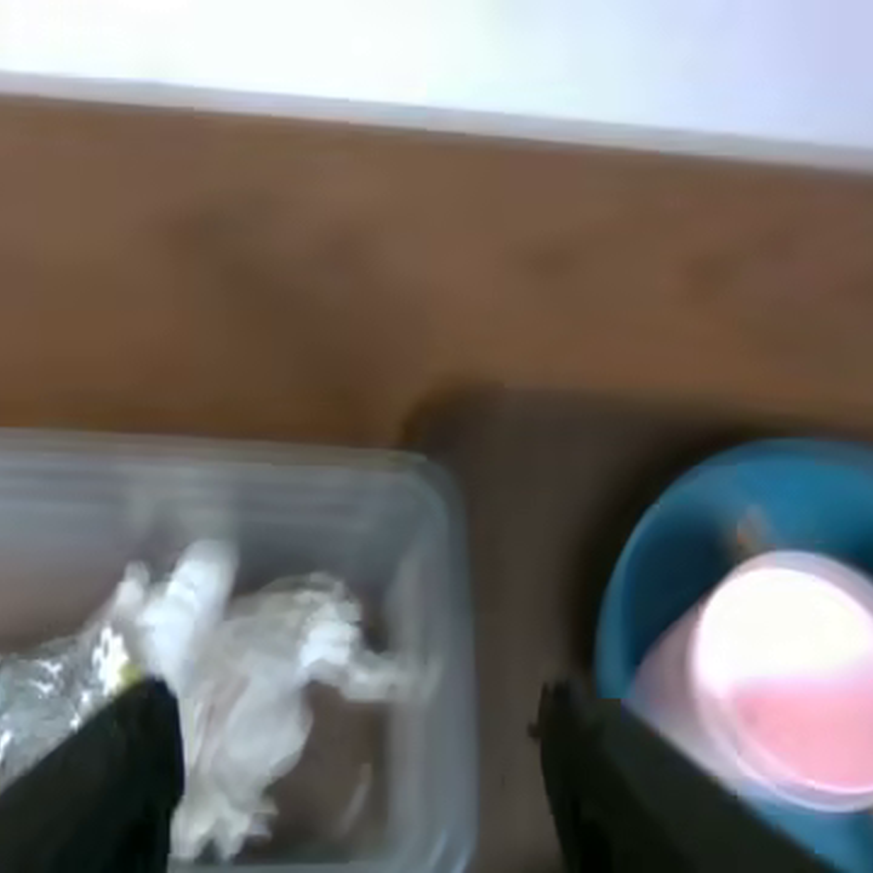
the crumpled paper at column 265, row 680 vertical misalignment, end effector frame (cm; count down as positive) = 14
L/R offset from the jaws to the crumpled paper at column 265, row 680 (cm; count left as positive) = 3
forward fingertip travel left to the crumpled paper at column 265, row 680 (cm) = 16
